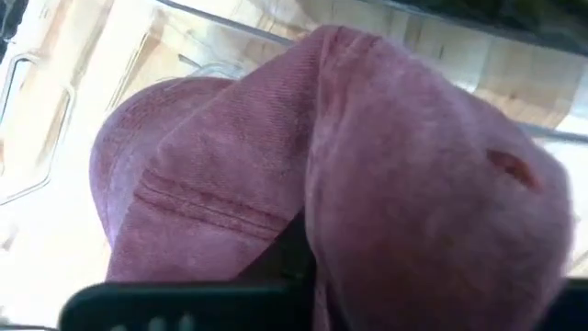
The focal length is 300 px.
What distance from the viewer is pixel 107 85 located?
0.25 metres

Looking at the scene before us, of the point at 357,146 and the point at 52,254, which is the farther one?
the point at 52,254

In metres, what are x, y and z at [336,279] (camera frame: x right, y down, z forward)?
(0.009, 0.028, 0.073)

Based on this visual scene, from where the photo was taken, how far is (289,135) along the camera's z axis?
0.328 feet

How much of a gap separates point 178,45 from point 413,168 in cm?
21.9

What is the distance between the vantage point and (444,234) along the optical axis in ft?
0.20

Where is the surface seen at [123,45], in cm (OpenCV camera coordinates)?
(-14.6, -9.9, 24.3)

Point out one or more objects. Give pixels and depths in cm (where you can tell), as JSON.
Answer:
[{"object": "cloth", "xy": [386, 138], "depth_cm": 7.5}, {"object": "maroon hat", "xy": [322, 165]}]

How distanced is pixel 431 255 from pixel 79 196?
0.30 meters

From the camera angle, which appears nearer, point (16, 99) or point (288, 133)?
point (288, 133)

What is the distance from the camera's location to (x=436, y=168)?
2.66 inches

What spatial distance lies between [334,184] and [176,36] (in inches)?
8.26

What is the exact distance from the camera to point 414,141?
72mm

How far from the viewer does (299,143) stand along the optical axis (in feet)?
0.33

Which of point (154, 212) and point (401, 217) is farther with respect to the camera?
point (154, 212)

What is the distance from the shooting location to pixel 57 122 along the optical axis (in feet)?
0.88

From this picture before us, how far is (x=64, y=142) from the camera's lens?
0.866 feet
